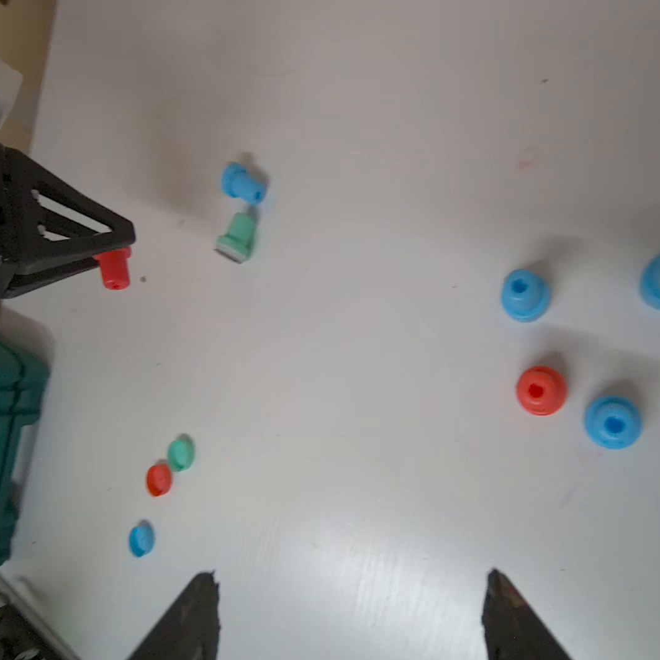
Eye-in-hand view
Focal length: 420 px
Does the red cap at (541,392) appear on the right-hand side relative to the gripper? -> yes
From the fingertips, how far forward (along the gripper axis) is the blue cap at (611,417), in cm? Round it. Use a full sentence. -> Only counting the approach direction, the blue cap at (611,417) is forward of the fingertip plane by 12 cm.
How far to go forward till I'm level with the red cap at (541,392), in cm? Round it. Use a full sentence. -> The forward offset of the red cap at (541,392) from the gripper's fingertips along the approach axis is 14 cm.
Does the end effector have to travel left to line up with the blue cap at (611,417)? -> no
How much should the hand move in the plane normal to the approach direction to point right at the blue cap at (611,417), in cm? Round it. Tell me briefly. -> It's 13 cm right and 3 cm down.
